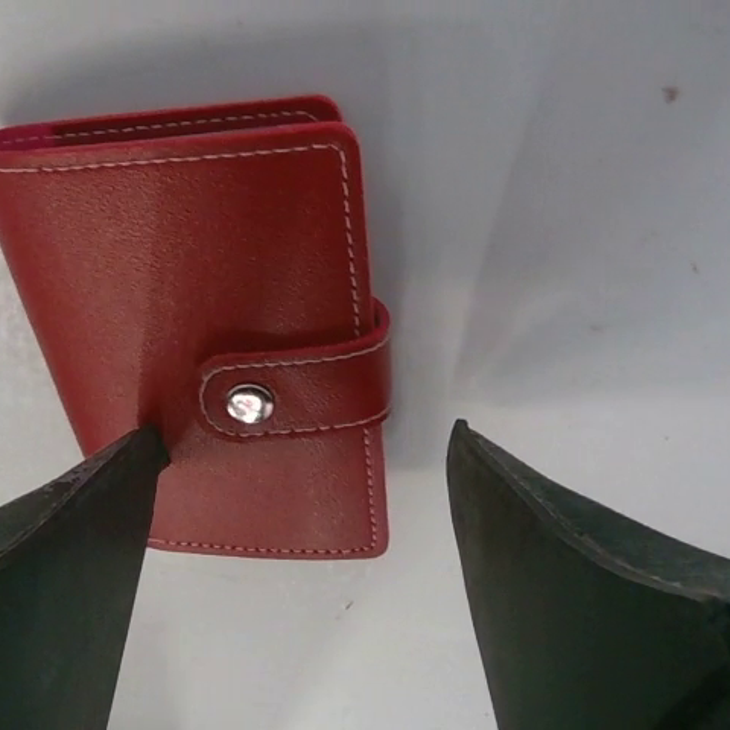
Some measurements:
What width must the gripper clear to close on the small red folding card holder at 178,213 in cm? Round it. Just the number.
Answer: 8
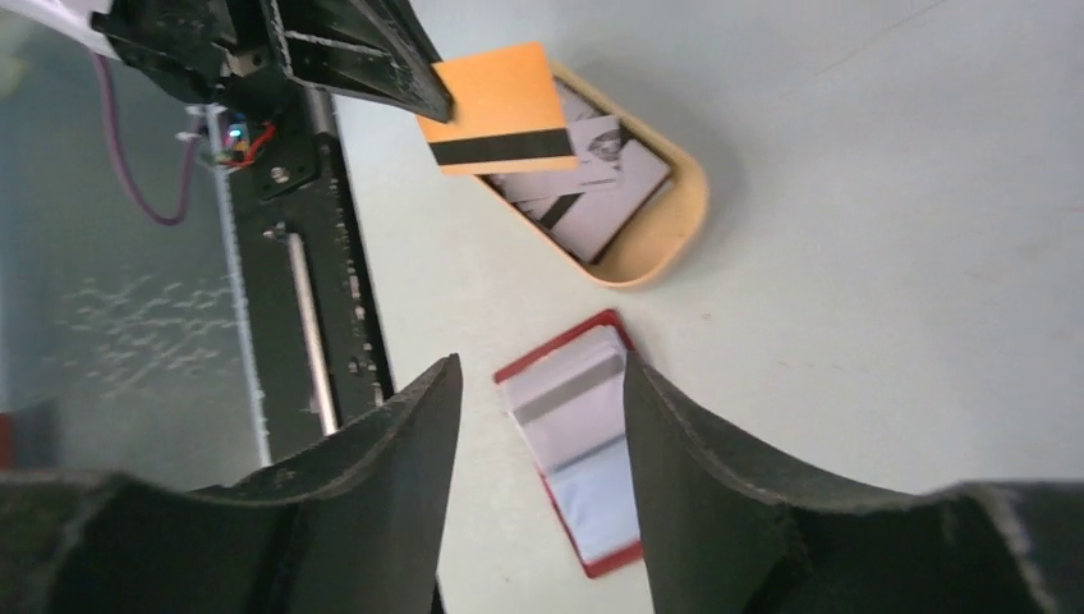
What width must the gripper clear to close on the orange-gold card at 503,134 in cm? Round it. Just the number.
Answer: 5
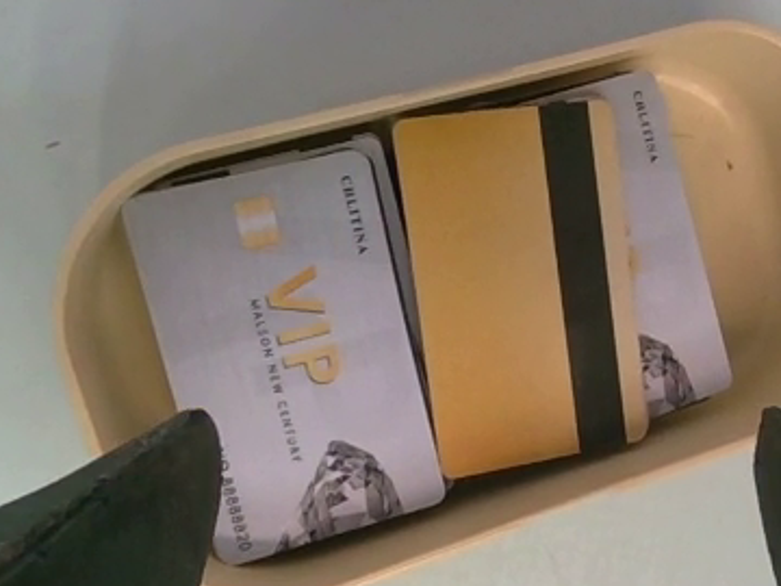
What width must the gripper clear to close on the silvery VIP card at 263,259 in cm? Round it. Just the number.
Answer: 5
